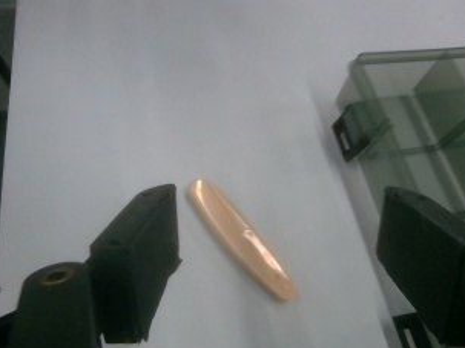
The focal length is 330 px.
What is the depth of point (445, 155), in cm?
21.8
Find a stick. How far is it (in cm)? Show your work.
Location: (238, 233)
Edges: (193, 183), (288, 299)
Size in pixels = sqrt((288 - 193)^2 + (299 - 183)^2) = 150 px
Physical size: about 7.9 cm
Depth = focal length * physical size / size in pixels = 330 * 7.9 / 150 = 17.4 cm
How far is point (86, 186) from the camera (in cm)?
18.3
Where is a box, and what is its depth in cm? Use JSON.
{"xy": [461, 138], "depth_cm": 20.5}
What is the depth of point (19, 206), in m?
0.175
